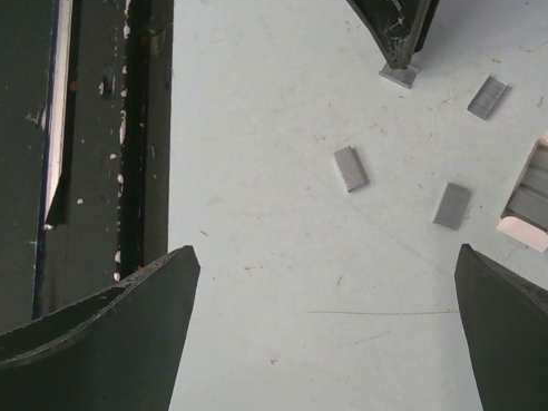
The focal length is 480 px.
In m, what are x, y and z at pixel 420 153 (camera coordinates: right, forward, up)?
(0.091, 0.291, 0.033)

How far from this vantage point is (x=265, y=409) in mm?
292

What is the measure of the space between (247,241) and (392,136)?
0.114 metres

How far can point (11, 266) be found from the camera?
1.156ft

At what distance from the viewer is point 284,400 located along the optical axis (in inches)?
11.40

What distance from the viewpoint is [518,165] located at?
27.3 centimetres

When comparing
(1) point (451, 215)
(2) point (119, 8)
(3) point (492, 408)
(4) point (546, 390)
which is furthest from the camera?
(2) point (119, 8)

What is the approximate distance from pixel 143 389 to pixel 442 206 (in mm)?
216

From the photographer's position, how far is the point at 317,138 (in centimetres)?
31.1

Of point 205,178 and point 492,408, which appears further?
point 205,178

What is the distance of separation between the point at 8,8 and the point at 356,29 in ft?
0.897

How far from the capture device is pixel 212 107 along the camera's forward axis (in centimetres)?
33.7

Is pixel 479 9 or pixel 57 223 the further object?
pixel 57 223

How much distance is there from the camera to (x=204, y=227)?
12.72 inches

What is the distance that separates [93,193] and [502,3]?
30.1 centimetres

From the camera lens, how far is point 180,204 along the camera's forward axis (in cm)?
33.1

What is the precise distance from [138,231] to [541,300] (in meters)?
0.288

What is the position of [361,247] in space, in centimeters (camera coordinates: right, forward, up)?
(5.4, 29.1, -2.6)

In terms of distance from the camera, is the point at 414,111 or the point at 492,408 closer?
the point at 492,408

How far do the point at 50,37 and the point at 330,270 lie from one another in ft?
0.897

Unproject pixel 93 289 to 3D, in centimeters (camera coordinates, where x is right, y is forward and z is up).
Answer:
(-11.9, 33.5, -5.6)

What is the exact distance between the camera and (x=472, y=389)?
0.853ft

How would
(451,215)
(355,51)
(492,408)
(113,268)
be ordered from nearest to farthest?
(492,408), (451,215), (355,51), (113,268)
